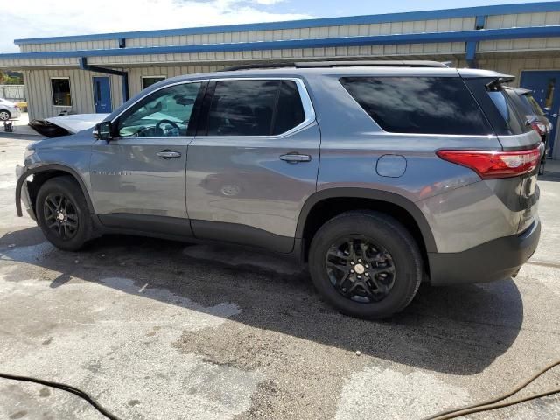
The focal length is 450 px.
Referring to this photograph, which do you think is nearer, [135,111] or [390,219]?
[390,219]

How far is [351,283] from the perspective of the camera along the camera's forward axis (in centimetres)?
340

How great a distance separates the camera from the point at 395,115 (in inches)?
125

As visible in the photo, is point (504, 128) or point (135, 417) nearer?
point (135, 417)

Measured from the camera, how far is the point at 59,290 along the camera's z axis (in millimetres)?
3928

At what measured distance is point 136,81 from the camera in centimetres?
1802

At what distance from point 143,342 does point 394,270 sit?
5.89 ft

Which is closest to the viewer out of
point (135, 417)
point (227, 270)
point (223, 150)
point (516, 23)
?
point (135, 417)

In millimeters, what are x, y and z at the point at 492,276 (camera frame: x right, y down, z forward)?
(1425, 449, 3049)

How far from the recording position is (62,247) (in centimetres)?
480

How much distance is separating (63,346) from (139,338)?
1.60 feet

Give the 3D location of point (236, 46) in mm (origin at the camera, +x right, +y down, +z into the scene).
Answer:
(-1311, -4939, 13742)

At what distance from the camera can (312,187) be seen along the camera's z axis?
332 cm

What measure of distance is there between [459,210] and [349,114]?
3.37 ft

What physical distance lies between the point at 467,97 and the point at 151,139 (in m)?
2.62

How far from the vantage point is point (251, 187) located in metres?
3.59

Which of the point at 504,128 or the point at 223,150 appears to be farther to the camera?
the point at 223,150

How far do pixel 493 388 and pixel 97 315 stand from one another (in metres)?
2.78

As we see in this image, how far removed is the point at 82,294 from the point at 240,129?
1928mm

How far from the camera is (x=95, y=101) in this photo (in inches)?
743

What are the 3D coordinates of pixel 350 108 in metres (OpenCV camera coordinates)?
(0.51, -0.73, 3.30)

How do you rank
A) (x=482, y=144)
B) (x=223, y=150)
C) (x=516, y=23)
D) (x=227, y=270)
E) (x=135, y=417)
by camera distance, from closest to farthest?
(x=135, y=417)
(x=482, y=144)
(x=223, y=150)
(x=227, y=270)
(x=516, y=23)

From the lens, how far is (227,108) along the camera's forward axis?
382cm
